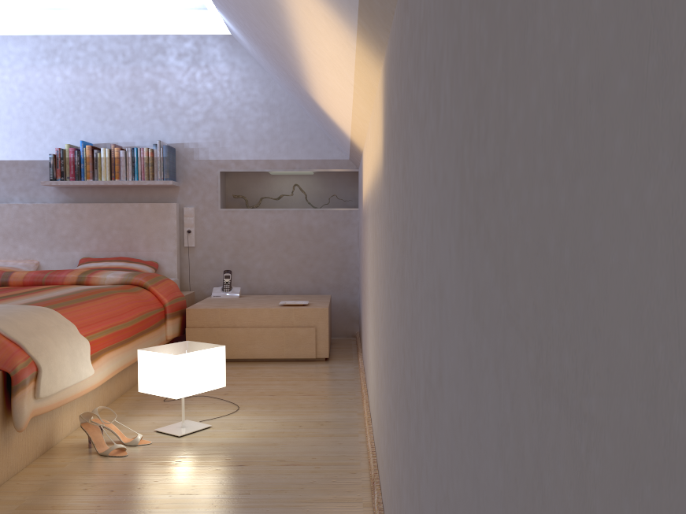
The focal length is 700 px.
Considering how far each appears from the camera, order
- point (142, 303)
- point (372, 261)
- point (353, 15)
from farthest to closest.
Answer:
point (142, 303) > point (372, 261) > point (353, 15)

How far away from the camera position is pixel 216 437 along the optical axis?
2.69 m

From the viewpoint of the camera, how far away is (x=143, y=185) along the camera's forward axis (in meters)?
4.96

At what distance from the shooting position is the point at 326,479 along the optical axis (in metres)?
2.22

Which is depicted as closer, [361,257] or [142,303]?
[142,303]

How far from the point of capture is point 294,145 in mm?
5104

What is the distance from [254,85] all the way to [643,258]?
199 inches

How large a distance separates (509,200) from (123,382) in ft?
10.7

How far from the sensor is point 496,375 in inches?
18.4

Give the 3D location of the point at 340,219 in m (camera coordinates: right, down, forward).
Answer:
(-0.02, -0.28, 5.13)

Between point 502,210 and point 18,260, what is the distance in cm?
519

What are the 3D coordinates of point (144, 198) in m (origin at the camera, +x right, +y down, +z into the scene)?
(-1.45, -0.42, 5.12)

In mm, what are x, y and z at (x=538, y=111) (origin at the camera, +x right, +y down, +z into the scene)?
(102, -76, 366)

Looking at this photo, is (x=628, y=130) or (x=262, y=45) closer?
(x=628, y=130)

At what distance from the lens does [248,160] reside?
16.8 feet

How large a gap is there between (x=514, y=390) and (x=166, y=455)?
2276 millimetres

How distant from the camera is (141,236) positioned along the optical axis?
5.03 m

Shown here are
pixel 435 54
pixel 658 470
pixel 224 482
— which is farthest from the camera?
pixel 224 482

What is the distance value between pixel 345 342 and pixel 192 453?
8.16 feet

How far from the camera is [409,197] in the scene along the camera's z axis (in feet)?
3.63

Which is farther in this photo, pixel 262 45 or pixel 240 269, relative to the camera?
pixel 240 269

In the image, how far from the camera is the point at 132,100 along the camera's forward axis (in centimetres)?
510

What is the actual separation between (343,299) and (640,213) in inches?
194
